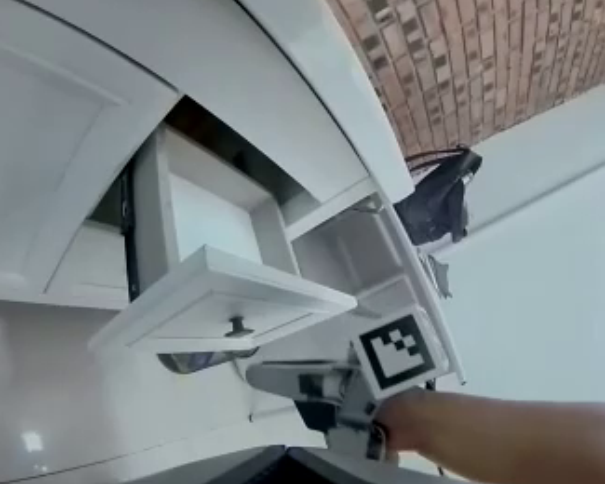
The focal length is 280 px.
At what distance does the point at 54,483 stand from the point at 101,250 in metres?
0.569

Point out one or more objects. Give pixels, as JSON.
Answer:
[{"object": "drawer", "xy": [222, 289]}]

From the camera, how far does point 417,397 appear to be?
0.687 ft

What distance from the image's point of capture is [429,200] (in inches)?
41.74

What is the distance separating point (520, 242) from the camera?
131.2 cm

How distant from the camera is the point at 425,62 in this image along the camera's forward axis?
3.287ft

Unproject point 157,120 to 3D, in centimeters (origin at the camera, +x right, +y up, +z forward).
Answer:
(-15.2, 13.7, 28.0)

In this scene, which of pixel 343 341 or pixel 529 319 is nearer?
pixel 343 341

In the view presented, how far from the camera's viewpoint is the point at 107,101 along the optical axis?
23.5 cm

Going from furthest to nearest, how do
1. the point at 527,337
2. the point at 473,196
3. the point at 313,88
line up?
the point at 473,196, the point at 527,337, the point at 313,88

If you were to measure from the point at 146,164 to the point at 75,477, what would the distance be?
28.49 inches

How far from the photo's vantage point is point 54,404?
0.443 m

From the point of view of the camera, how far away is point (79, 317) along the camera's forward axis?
60.7 centimetres

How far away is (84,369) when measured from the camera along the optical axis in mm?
550

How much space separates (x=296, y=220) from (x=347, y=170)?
0.469 ft

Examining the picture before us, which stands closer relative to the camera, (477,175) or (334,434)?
(334,434)

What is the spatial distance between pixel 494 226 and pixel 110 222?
1.665 metres

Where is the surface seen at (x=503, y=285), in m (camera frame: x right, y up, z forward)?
(1.044, -0.182, 1.287)
